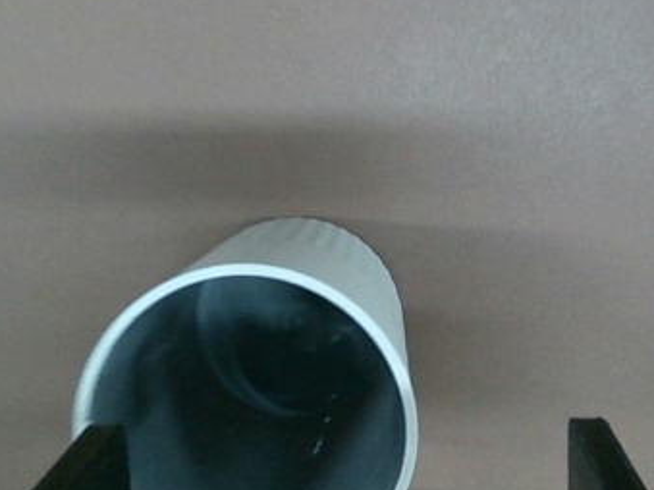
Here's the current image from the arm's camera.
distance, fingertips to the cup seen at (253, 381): 0.101 m.
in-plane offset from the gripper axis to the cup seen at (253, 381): Left by 0.038 m / down by 0.026 m.
